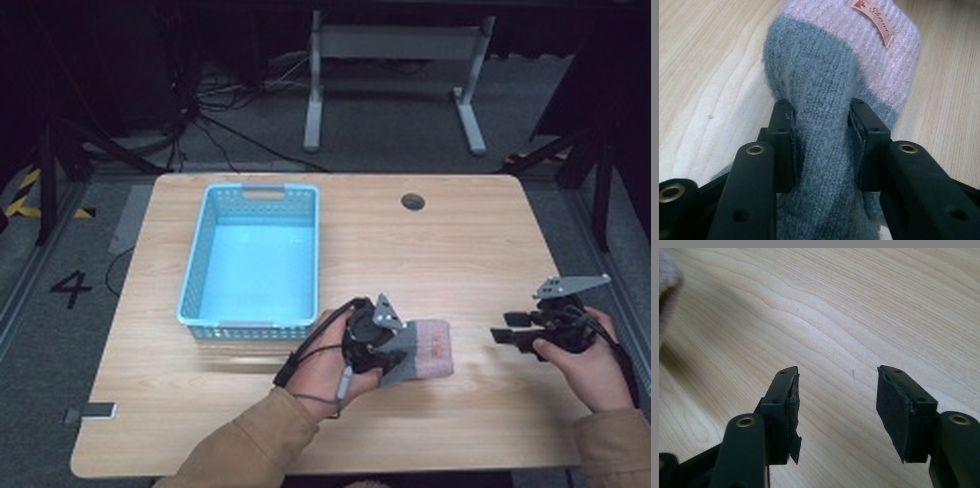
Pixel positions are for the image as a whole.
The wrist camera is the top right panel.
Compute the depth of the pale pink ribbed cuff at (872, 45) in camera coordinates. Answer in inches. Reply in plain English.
The range from the camera to the pale pink ribbed cuff at (872, 45) is 4.2 inches.
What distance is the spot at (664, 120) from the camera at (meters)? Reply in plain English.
In this image, the depth of the spot at (664, 120) is roughly 0.174 meters.
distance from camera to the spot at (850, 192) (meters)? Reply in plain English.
The spot at (850, 192) appears at a camera distance of 0.086 meters.
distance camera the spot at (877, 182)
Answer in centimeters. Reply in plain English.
The spot at (877, 182) has a depth from the camera of 8.5 centimeters.
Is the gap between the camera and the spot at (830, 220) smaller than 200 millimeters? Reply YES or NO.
YES
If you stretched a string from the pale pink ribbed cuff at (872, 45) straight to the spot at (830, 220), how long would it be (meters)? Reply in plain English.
Going straight from the pale pink ribbed cuff at (872, 45) to the spot at (830, 220) covers 0.081 meters.
